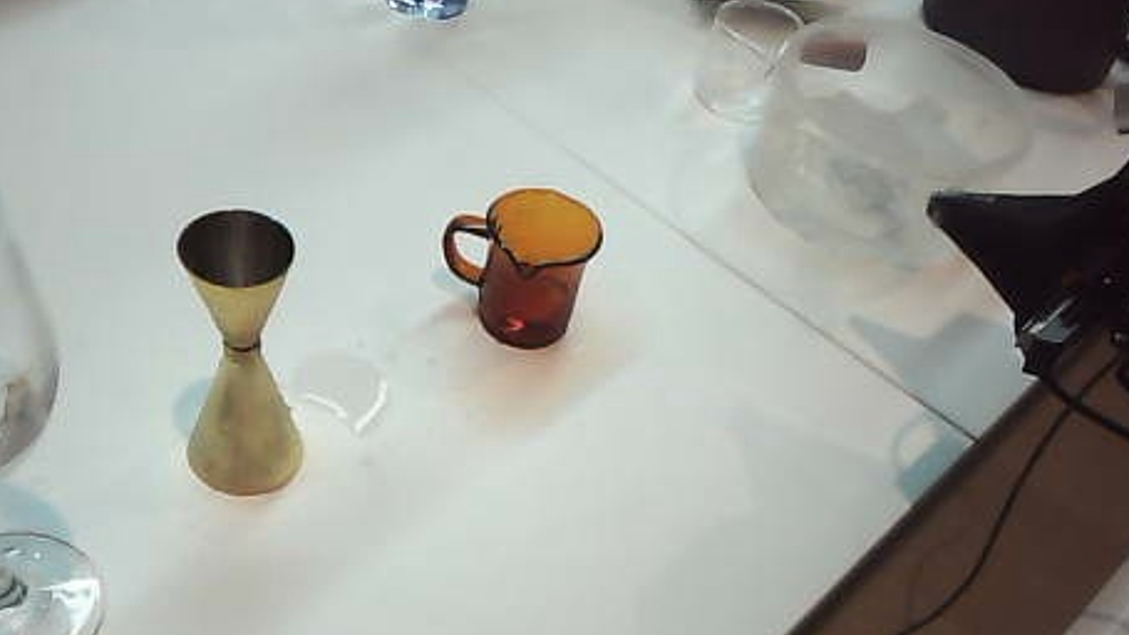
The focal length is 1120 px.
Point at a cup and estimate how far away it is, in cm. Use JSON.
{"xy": [542, 234], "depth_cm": 57.3}
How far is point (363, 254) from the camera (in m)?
0.61
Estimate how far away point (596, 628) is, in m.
0.49
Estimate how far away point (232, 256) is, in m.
0.44
